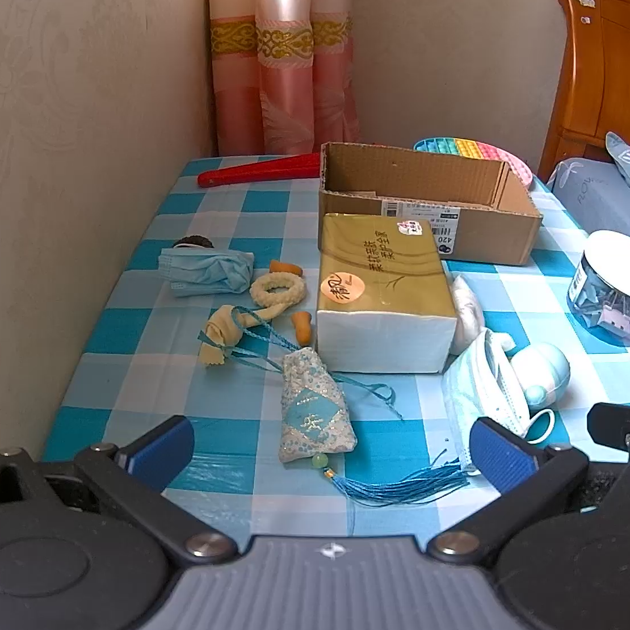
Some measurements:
Measure the width of the blue mask at pixel column 193, row 270 from the image. Tell me briefly.
Approximately 4.1 cm.
Which is closer to where the photo was taken from, the white-blue face mask at pixel column 480, row 385 or the cardboard box at pixel column 480, row 211? Tell me briefly.
The white-blue face mask, it seems.
How far is the white-blue face mask at pixel column 480, row 385 to the cream scrunchie at pixel column 266, row 283? Tell me briefly.
20.7 cm
